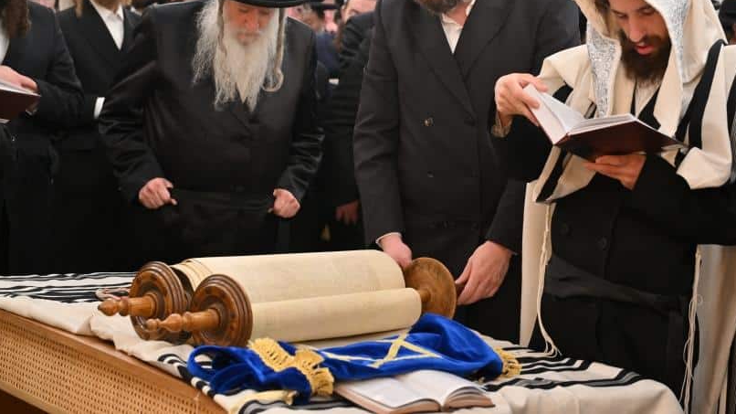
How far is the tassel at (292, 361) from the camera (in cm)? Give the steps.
Edges: (251, 342), (331, 394)
Real size ≈ 16.7 cm
Size in pixels = √((331 - 251)² + (394 - 342)²) = 95 px
Focal length ≈ 1450 px
Depth = focal length × real size / size in pixels = 1450 × 16.7 / 95 = 254.9 cm
